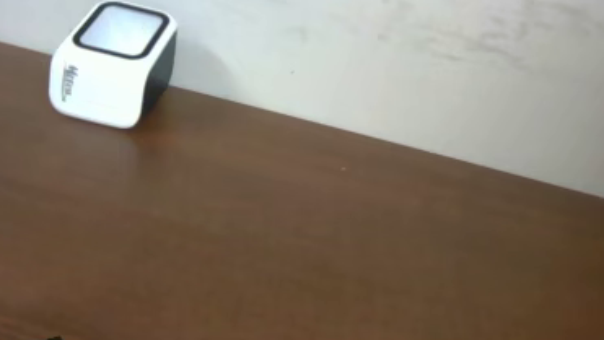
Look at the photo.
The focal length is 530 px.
- In this photo, does the point at (x=31, y=176) lie less than 30 centimeters from the point the shot was taken from?
- no
- What's the distance to the point at (x=474, y=293) from the camera position (cm)?
- 41.0 centimeters
- Determine the distance from the point at (x=580, y=130) to the point at (x=31, y=176). (in cm)
- 56.5 centimeters
- In terms of distance from the camera, by what margin does the point at (x=580, y=130) exceed the point at (x=152, y=207) (cm)?
- 17.6 centimeters
